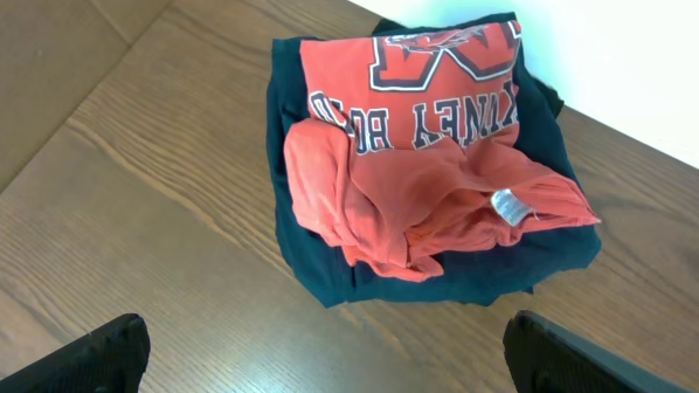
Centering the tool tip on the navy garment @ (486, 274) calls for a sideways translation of 136 mm right.
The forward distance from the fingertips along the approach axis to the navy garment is 192 mm.
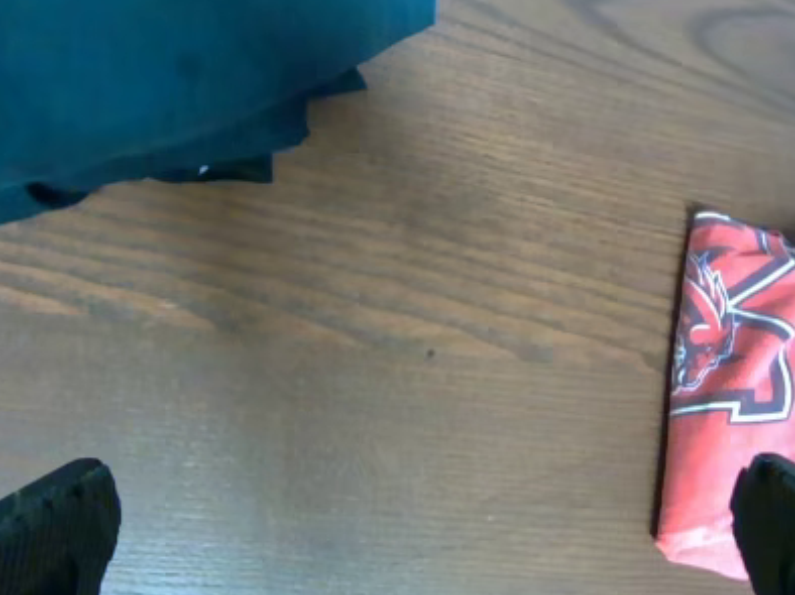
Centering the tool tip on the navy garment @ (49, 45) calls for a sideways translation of 132 mm left.
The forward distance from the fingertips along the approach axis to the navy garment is 167 mm.
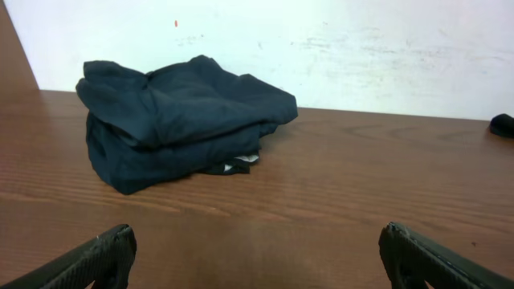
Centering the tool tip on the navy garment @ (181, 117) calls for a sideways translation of 87 mm left.
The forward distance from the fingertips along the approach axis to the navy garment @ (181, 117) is 207 mm.
